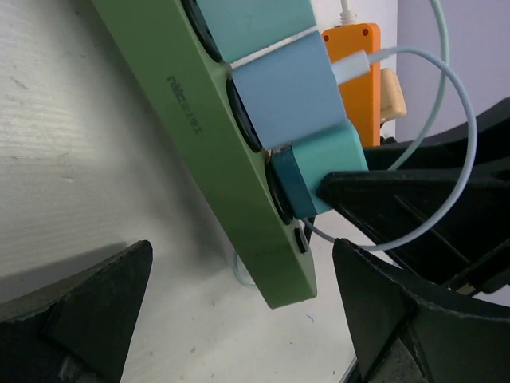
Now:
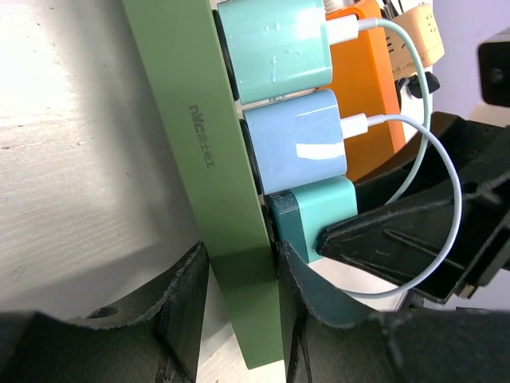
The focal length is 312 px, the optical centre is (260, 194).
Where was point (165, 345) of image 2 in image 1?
on the gripper
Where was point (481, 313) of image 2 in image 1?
on the gripper
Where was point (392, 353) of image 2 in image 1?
on the gripper
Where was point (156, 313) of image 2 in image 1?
on the gripper
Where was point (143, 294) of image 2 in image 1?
on the gripper
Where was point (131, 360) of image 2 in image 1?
on the gripper
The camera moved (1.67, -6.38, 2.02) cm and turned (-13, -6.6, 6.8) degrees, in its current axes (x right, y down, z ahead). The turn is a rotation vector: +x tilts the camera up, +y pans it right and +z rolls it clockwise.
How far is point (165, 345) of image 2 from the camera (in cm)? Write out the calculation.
In image 1: it moves with the camera, so can't triangulate
Depth: about 7.2 cm
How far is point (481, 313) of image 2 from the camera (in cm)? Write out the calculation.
In image 1: it moves with the camera, so can't triangulate
Depth: about 3.4 cm
